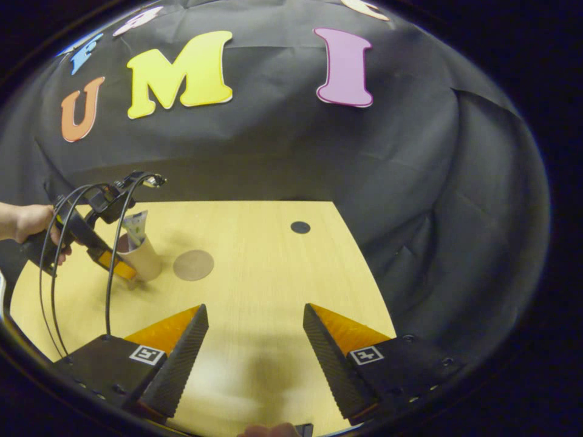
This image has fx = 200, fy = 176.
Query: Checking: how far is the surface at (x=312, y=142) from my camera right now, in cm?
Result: Estimated at 50.1 centimeters.
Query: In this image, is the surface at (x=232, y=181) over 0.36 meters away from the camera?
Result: Yes
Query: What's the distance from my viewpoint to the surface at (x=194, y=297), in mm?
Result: I'd estimate 302 millimeters.
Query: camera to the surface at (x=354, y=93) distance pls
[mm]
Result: About 405 millimeters from the camera.
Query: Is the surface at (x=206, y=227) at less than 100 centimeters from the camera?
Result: Yes
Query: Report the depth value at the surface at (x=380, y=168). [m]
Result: Maybe 0.564 meters.
